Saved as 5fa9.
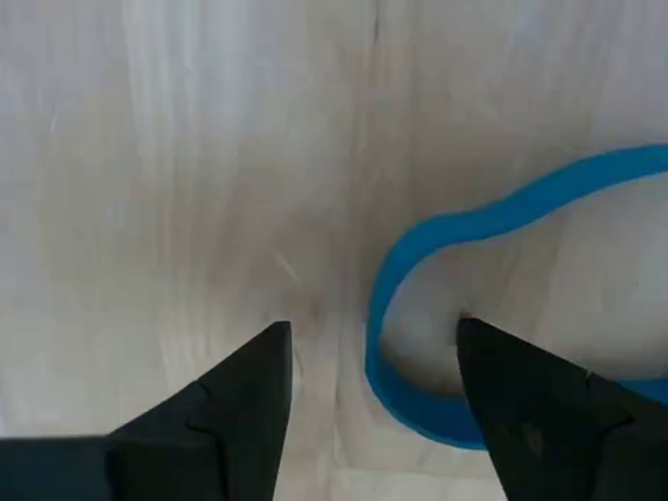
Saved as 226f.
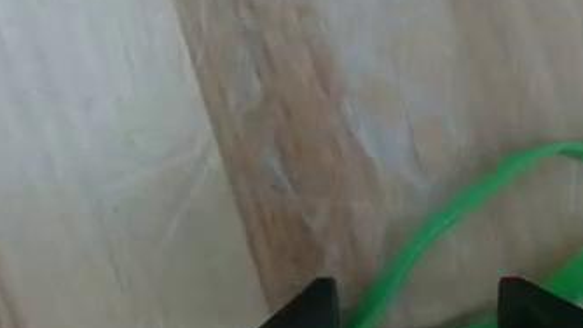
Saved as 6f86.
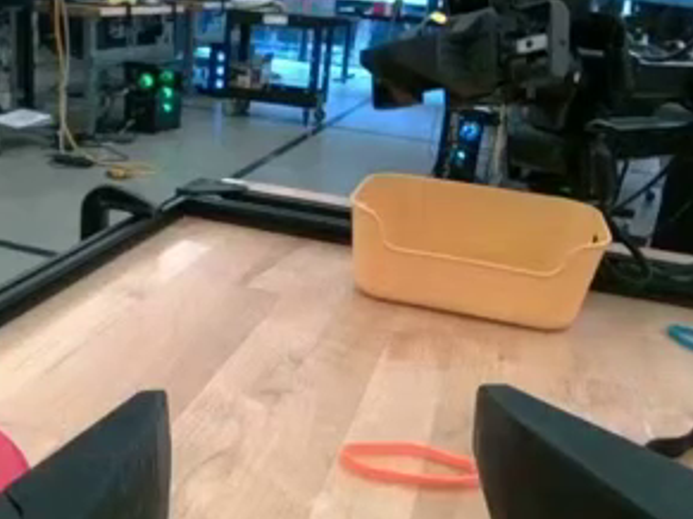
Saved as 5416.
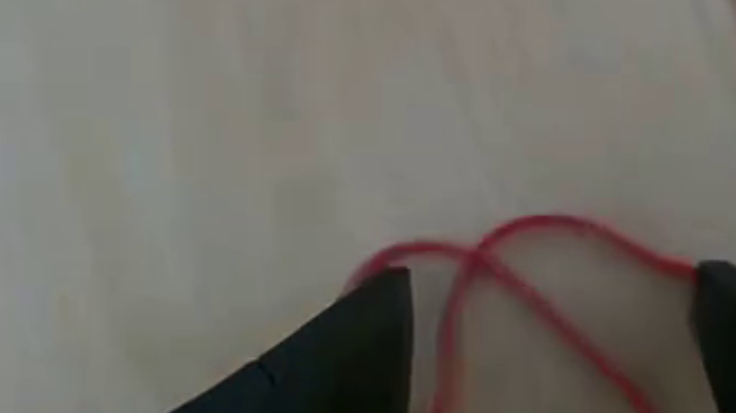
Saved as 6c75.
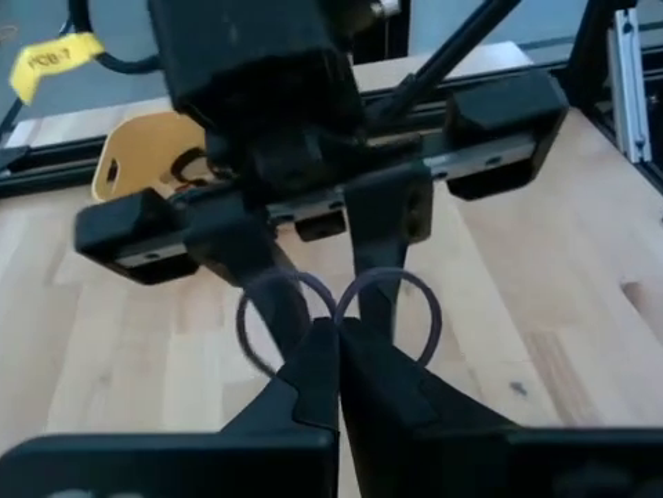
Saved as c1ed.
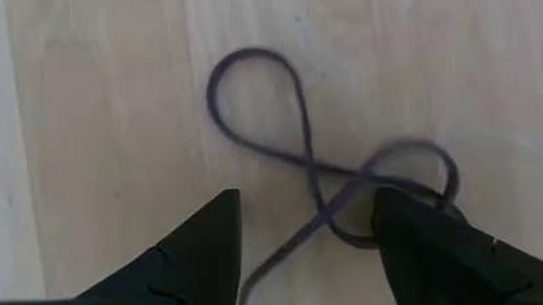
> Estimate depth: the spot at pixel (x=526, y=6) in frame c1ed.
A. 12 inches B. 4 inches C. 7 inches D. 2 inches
B
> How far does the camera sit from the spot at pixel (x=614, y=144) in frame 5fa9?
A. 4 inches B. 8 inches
A
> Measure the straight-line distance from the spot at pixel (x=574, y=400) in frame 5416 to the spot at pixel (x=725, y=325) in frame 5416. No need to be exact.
1 inch
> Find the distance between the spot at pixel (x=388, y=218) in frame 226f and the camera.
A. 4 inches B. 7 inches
A
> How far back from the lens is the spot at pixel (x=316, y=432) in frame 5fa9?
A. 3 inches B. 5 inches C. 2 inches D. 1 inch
B
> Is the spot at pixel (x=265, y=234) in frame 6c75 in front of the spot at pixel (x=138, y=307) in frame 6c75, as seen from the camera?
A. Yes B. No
A
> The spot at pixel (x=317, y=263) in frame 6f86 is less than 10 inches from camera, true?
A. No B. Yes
A
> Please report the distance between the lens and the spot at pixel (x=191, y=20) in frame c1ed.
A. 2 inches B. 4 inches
B
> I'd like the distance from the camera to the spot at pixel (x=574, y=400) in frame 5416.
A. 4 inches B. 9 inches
A
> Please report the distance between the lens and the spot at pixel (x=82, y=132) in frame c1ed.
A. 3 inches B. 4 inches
B
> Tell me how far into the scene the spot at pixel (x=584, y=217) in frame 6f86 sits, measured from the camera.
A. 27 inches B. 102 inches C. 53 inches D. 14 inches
A
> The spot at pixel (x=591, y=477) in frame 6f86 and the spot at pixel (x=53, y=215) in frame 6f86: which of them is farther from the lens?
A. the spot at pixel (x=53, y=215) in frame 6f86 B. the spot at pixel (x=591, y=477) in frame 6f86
A
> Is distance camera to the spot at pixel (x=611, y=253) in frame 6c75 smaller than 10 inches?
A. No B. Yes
A
